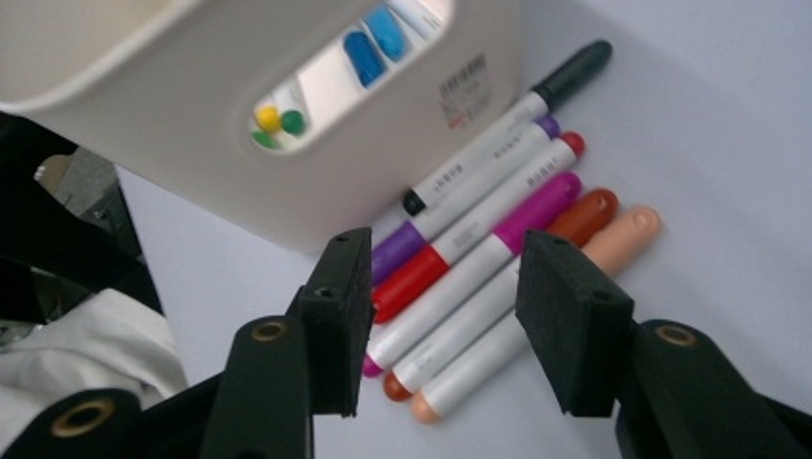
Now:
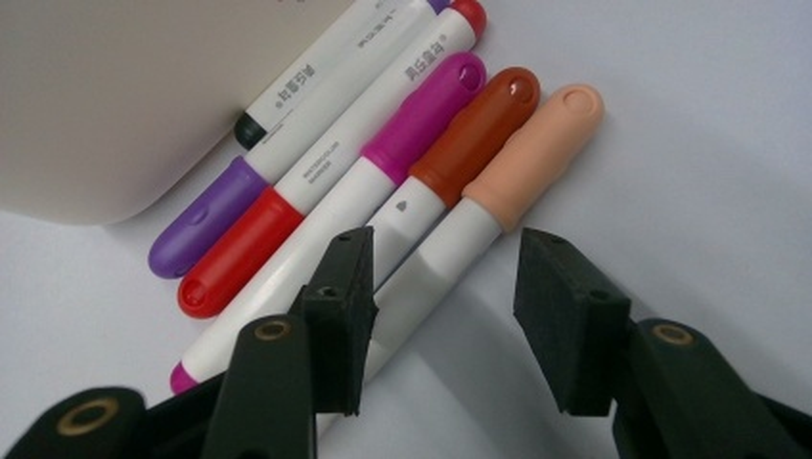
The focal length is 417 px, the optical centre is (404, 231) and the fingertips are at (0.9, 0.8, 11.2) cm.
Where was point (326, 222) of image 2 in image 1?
[464, 274]
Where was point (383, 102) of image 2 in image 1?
[510, 198]
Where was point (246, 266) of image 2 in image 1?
[407, 295]
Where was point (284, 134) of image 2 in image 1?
[439, 210]
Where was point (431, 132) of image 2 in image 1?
[541, 224]
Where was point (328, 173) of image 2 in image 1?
[469, 241]
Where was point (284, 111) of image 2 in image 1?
[439, 194]
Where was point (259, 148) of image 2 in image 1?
[421, 217]
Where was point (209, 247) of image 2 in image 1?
[384, 278]
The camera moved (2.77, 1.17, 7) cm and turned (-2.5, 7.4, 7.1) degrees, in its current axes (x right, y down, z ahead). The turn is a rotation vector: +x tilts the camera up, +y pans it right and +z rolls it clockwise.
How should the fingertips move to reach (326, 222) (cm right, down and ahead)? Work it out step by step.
Match in image 1: (464, 274)
Lens distortion: small
With the camera's turn undone = (464, 274) rotated by (2.5, -7.4, -7.1) degrees = (413, 251)
Shift in x = 413 − 326 = 87 px
Pixels from centre = 413 − 404 = 9 px
Depth = (focal length × move right − pixels from centre × move ahead) / shift = (417 × 2.77 − 9 × 7) / 87 = (1155.09 − 63) / 87 = 1092.09 / 87 = 12.6 cm
Right of the camera = (x − centre x) × depth / focal length = (326 − 404) × 12.6 / 417 = -2.4 cm
Down from the camera = (y − centre y) × depth / focal length = (222 − 231) × 12.6 / 417 = -0.3 cm
Offset = (right, down, depth) − fingertips = (-2.4, -0.3, 12.6) − (0.9, 0.8, 11.2) = (-3.3, -1.1, 1.4) cm
Would the fingertips close on that exact spot? no
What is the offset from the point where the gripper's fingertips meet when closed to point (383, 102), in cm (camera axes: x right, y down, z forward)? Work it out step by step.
Match in image 1: (510, 198)
Lens distortion: small
With the camera's turn undone = (510, 198) rotated by (2.5, -7.4, -7.1) degrees = (449, 171)
Shift in y = 171 − 102 = 69 px
Pixels from centre = 171 − 231 = -60 px
Depth = (focal length × move down − pixels from centre × move ahead) / shift = (417 × 1.17 − (-60) × 7) / 69 = (487.89 − (-420)) / 69 = 907.89 / 69 = 13.2 cm
Right of the camera = (x − centre x) × depth / focal length = (383 − 404) × 13.2 / 417 = -0.7 cm
Down from the camera = (y − centre y) × depth / focal length = (102 − 231) × 13.2 / 417 = -4.1 cm
Offset = (right, down, depth) − fingertips = (-0.7, -4.1, 13.2) − (0.9, 0.8, 11.2) = (-1.6, -4.9, 2.0) cm
Would the fingertips close on that exact spot? no
